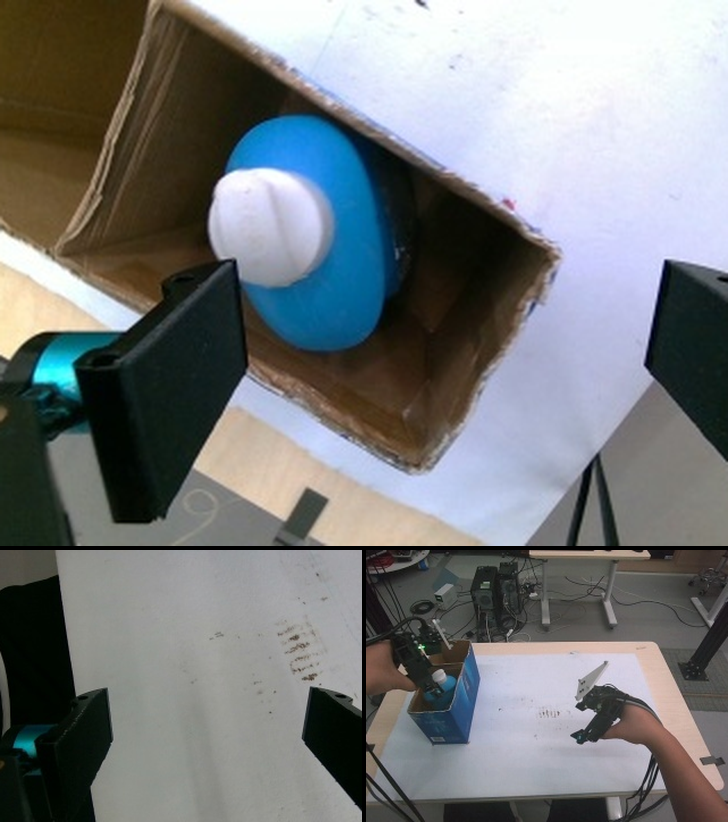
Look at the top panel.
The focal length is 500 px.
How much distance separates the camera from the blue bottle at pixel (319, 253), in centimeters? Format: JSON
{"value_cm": 14.0}
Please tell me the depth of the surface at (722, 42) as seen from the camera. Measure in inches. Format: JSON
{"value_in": 10.7}
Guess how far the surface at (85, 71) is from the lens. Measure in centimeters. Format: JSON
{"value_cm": 28.7}
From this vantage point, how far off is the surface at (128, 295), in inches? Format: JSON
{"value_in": 7.1}
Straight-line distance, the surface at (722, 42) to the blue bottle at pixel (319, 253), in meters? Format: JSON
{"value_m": 0.291}
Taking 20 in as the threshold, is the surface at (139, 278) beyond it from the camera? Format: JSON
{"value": false}
